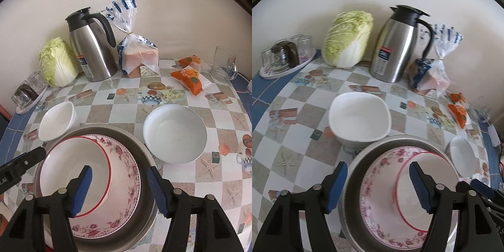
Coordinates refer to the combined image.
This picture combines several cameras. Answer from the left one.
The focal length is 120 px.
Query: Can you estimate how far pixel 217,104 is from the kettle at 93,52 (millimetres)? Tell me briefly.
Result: 403 mm or so.
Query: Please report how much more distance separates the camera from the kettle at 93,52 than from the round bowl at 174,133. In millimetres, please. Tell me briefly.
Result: About 105 mm further away.
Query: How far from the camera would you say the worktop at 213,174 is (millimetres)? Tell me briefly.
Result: Roughly 175 mm from the viewpoint.
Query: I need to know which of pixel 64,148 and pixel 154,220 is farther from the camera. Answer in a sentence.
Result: The farther one is pixel 64,148.
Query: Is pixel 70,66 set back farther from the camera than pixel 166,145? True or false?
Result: True
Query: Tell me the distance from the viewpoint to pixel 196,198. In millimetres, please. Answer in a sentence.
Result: I'd say 63 mm.
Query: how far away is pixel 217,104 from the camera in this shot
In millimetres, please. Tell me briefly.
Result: Depth: 259 mm.
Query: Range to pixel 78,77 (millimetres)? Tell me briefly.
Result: Approximately 471 mm.
